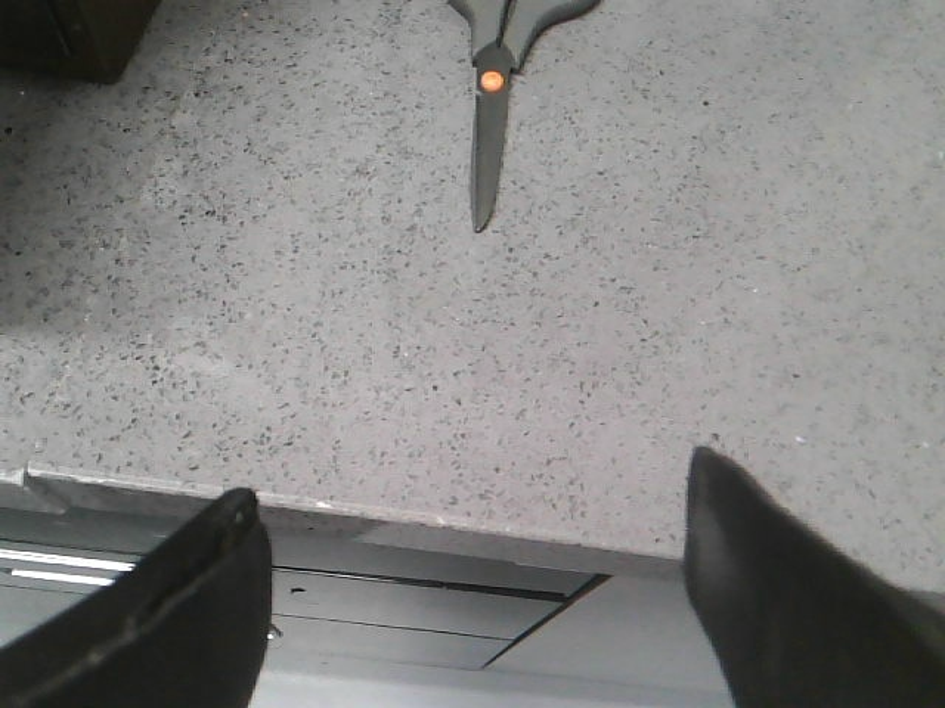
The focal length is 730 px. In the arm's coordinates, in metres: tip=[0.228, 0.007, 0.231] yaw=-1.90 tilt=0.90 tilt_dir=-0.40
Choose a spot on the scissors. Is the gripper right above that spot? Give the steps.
Scissors: pixel (490, 90)
Spot straight below the gripper: (451, 648)
Error right in the picture ≈ 0.017 m
Error up in the picture ≈ 0.234 m
Picture right, in the arm's axes = (cos(yaw), sin(yaw)) = (cos(-1.90), sin(-1.90)) = (-0.323, -0.946)
Picture up, in the arm's axes = (-sin(yaw), cos(yaw)) = (0.946, -0.323)
Move = error right × picture right + error up × picture up = 0.017 × (-0.323, -0.946) + 0.234 × (0.946, -0.323) = (0.216, -0.092) m
New position = tip + move = (0.228, 0.007) + (0.216, -0.092) = (0.444, -0.085) m
Distance to move = √(0.216² + (-0.092)²) = 0.235 m
Lined up (within 0.02 m)? 0.235 ≥ 0.02, so no
